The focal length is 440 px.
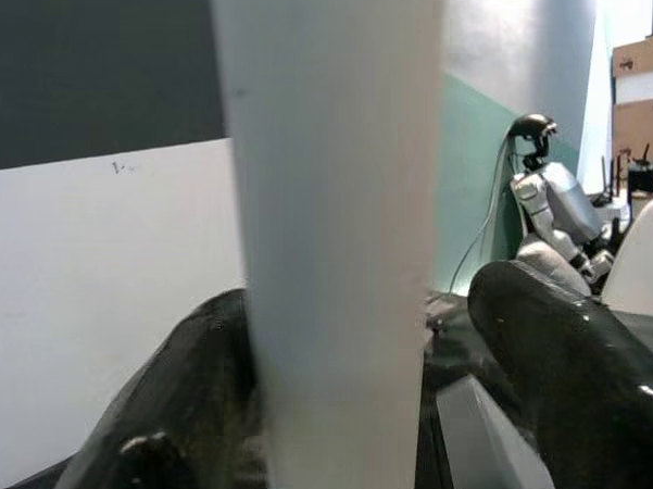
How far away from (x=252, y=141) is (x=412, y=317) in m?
0.04

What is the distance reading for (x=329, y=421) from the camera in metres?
0.08

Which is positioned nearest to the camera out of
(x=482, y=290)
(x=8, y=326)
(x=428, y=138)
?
(x=428, y=138)

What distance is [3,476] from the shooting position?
1.513 ft

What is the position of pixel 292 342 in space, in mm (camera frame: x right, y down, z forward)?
(-5, 16, 73)

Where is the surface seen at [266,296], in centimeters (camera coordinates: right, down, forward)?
(-1.0, 0.8, 7.3)

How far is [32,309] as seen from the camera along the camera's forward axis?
0.47m

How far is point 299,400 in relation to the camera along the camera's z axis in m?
0.08

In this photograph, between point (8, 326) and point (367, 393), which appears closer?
point (367, 393)

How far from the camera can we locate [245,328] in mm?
81

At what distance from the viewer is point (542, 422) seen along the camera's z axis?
0.07 m

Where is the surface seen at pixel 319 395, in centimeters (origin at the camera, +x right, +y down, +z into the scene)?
(-0.1, 2.6, 7.5)

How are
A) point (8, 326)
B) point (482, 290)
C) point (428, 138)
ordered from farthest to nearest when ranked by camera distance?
1. point (8, 326)
2. point (482, 290)
3. point (428, 138)

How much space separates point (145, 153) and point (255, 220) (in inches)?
21.67

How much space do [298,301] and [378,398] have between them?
24mm

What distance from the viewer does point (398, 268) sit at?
67 mm

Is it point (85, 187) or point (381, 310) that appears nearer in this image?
point (381, 310)

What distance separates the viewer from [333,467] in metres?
0.09

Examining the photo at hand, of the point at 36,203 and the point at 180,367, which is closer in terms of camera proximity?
the point at 180,367

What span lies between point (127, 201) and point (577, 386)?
0.56m

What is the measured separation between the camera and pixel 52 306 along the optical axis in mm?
486

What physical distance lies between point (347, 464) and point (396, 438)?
0.01m
